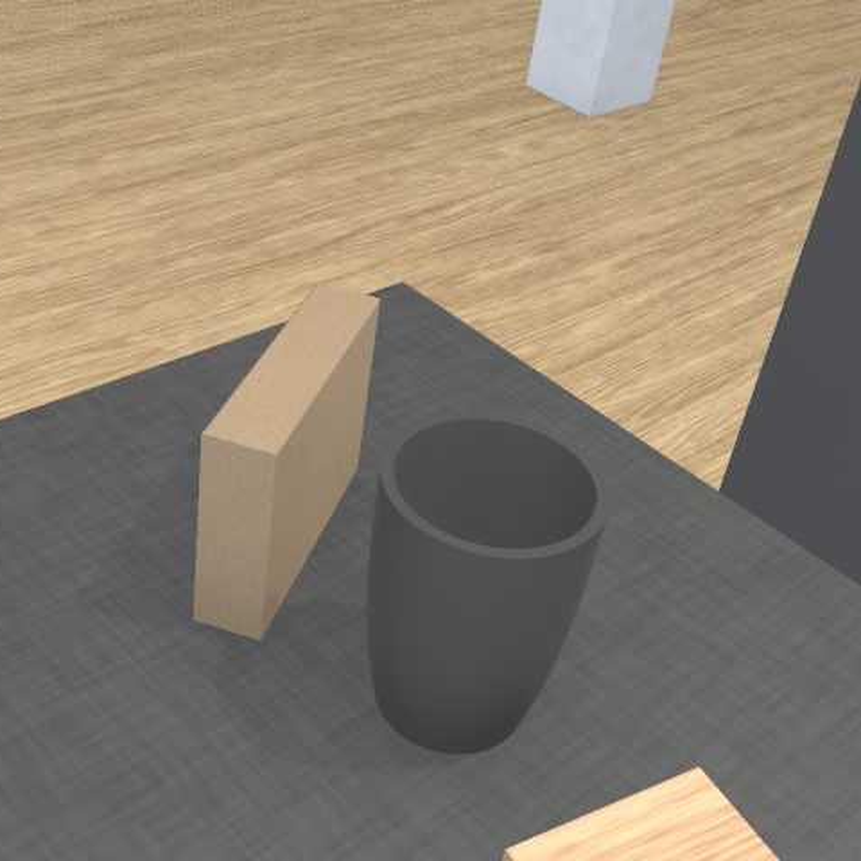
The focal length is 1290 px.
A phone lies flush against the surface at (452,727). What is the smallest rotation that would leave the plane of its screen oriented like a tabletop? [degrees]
Roughly 79 degrees
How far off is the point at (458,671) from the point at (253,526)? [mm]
Roughly 65 millimetres
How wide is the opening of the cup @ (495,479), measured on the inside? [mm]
Roughly 48 millimetres
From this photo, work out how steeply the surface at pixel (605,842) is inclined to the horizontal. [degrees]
Roughly 0 degrees
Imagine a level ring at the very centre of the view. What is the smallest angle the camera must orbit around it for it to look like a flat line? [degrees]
Roughly 36 degrees
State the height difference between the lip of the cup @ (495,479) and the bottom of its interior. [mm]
Roughly 69 millimetres
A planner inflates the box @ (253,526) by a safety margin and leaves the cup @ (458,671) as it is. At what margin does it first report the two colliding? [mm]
Roughly 26 millimetres
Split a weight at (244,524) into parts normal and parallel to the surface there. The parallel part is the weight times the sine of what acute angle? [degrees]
Roughly 90 degrees
